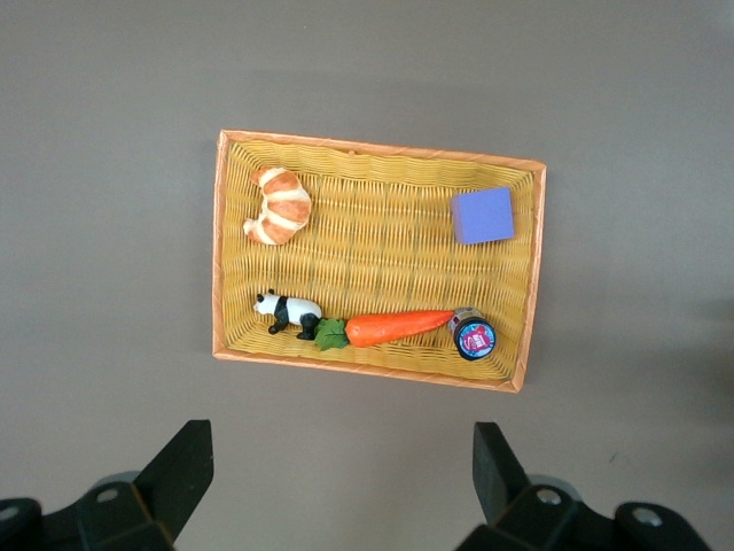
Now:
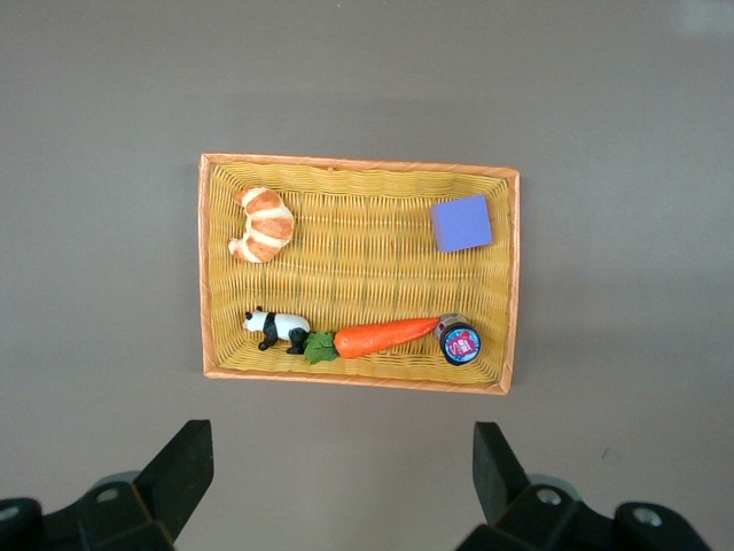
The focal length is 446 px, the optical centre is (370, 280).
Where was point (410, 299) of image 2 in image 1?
[424, 290]
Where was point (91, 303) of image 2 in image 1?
[101, 277]
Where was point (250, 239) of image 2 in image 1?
[266, 220]
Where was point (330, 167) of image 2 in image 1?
[352, 150]
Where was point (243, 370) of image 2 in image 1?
[252, 352]
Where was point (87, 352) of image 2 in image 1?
[96, 326]
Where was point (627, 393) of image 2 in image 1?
[641, 397]
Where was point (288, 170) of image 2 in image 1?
[308, 151]
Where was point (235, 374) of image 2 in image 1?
[244, 357]
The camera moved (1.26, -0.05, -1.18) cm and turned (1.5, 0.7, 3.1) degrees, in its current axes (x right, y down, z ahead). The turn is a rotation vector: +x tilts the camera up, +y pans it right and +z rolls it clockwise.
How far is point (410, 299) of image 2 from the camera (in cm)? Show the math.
In image 1: (424, 290)
Lens distortion: small
Without the rotation = (424, 290) rotated by (-1.5, -0.7, -3.1) degrees = (419, 299)
Parallax in x = 419 − 410 = 9 px, too small to triangulate
Depth ≈ 61.7 cm
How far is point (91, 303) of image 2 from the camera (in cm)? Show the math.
In image 1: (101, 277)
Lens distortion: small
Without the rotation = (101, 277) rotated by (-1.5, -0.7, -3.1) degrees = (94, 304)
Parallax in x = 94 − 91 = 3 px, too small to triangulate
Depth ≈ 63.1 cm
